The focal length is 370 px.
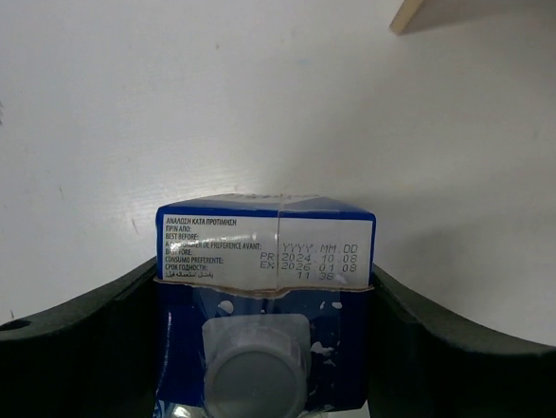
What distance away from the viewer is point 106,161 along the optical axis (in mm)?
394

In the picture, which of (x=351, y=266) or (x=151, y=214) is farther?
(x=151, y=214)

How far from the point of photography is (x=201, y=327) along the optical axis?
76mm

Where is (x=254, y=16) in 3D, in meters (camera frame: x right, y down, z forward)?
(-0.025, -0.202, 0.392)

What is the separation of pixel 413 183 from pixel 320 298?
32.0 cm

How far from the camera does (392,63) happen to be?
0.390 m

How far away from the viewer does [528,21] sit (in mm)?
388

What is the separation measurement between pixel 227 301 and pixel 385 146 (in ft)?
1.100

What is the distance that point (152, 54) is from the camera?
0.393 m

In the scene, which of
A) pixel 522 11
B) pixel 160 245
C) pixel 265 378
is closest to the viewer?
pixel 265 378

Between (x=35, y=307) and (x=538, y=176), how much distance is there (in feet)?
1.827

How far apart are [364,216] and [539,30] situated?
42.2 centimetres

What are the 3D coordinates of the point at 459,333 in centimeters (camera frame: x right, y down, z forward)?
(3.7, 2.5, 7.4)

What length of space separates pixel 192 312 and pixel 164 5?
0.401 meters

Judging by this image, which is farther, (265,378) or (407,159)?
(407,159)

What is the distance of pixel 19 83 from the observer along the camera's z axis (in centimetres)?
39.4

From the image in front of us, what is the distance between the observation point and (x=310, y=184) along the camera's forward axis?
392 mm

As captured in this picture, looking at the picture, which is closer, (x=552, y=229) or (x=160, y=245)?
(x=160, y=245)

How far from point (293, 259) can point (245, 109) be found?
1.026ft

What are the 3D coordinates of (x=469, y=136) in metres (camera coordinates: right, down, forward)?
(0.203, -0.076, 0.390)

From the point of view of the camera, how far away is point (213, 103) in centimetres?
39.3

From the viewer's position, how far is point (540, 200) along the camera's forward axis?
38.9 centimetres

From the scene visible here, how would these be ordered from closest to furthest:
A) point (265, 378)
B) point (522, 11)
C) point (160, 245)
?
point (265, 378) < point (160, 245) < point (522, 11)
